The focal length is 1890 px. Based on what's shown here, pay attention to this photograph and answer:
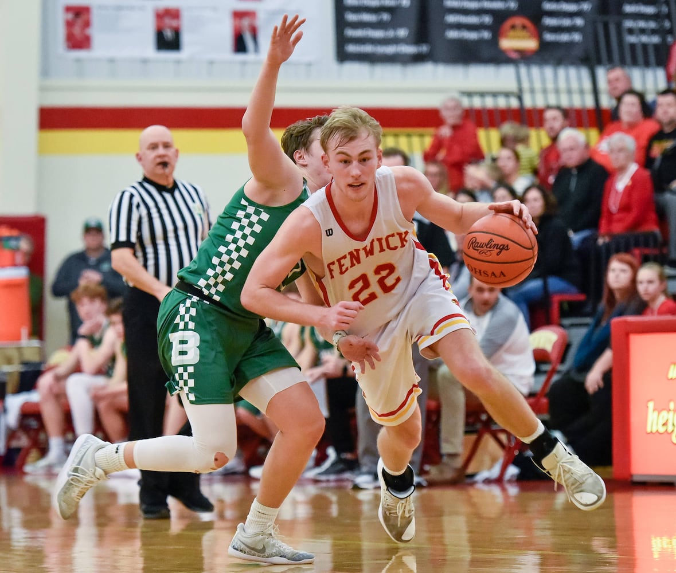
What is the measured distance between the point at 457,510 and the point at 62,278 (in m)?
13.3

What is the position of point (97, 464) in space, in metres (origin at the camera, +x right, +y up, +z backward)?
(-0.99, -0.74, -7.81)

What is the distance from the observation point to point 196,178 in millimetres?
25243

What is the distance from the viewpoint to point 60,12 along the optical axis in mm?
24369

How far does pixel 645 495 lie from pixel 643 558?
436cm

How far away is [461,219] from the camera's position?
7563 millimetres

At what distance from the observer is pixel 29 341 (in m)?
22.0

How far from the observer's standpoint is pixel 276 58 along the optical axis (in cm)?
672

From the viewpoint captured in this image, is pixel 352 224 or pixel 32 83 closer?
pixel 352 224

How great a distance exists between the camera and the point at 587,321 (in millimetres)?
17003

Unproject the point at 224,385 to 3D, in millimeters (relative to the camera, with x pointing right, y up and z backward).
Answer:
(-436, -382, -7268)

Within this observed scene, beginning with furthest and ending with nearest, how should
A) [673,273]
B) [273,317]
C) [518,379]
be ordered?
1. [673,273]
2. [518,379]
3. [273,317]

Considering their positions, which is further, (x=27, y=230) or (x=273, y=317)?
(x=27, y=230)

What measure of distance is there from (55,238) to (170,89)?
2508 mm

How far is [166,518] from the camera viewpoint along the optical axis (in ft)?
34.1

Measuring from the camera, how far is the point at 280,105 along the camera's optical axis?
25374 mm

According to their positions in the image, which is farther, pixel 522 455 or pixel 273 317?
pixel 522 455

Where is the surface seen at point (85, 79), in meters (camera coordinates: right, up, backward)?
(-3.30, 2.70, -24.70)

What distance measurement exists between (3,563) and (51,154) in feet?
58.1

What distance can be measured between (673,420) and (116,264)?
11.8 ft

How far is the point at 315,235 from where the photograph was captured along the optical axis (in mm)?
6973

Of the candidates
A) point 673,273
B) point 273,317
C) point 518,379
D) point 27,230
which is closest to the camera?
point 273,317

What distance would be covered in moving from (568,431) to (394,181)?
715 cm
